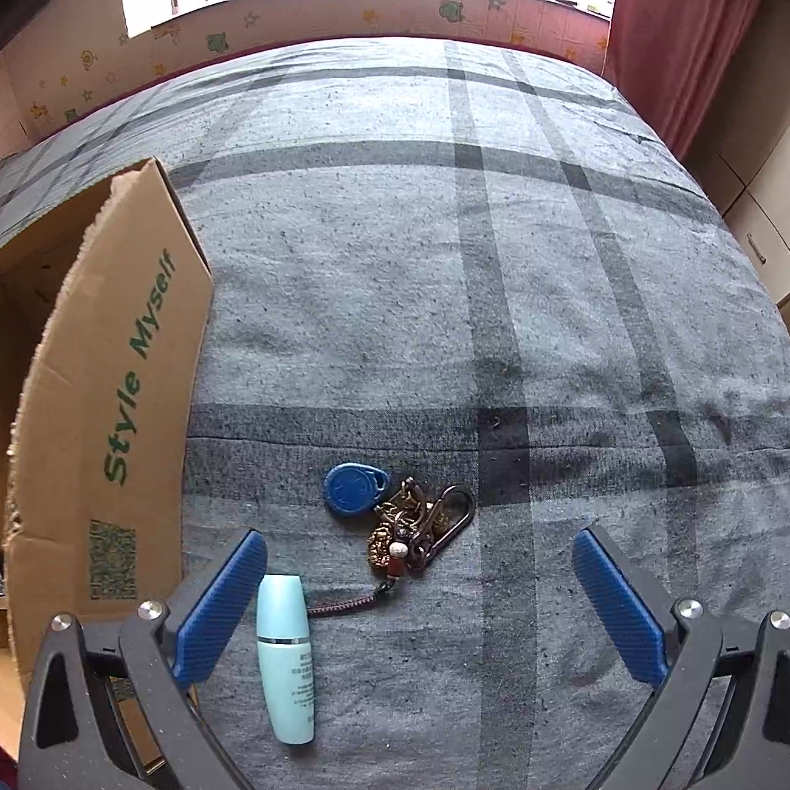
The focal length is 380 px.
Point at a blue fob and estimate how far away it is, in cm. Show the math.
Location: (353, 487)
Edge pixels: (323, 482), (381, 497)
Size in pixels = sqrt((381 - 323)^2 + (497 - 482)^2) = 60 px
True size: about 3.0 cm
Distance = focal length * true size / size in pixels = 380 * 3.0 / 60 = 19.0 cm
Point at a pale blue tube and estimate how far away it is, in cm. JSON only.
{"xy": [285, 668], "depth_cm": 13.2}
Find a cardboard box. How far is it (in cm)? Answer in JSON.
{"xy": [106, 442], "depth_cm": 11.2}
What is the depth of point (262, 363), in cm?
20.7
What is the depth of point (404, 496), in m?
0.18
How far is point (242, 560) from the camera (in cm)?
9.5
